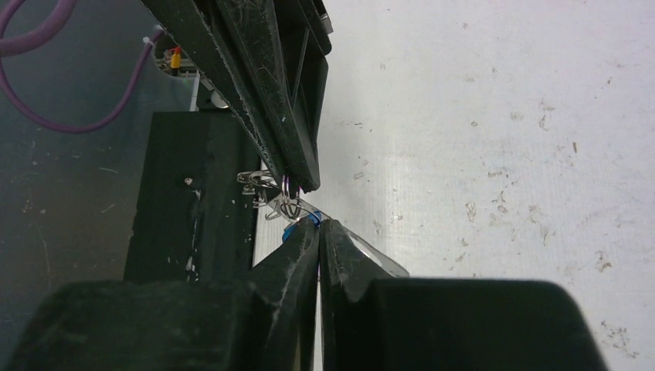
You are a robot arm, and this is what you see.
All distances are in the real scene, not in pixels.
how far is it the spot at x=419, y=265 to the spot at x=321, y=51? 24.1 centimeters
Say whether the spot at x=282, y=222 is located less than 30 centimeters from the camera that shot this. no
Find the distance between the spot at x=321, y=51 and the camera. 17.7 centimeters
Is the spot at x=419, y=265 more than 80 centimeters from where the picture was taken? no
